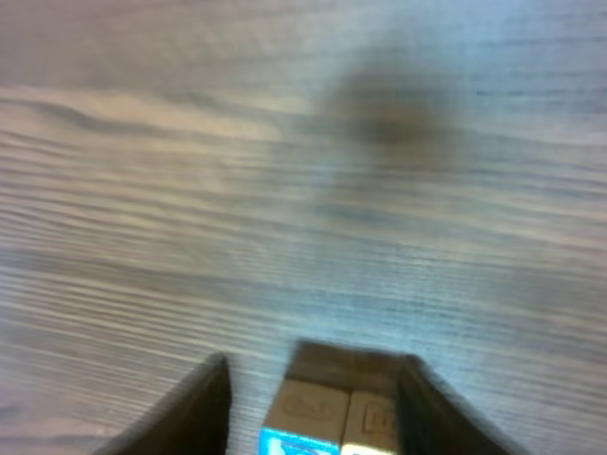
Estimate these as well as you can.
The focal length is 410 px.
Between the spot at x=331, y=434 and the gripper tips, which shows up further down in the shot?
the spot at x=331, y=434
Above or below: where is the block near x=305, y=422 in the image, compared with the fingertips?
below
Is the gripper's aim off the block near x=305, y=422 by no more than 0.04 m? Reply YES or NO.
NO
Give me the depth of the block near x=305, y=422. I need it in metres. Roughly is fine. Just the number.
0.15
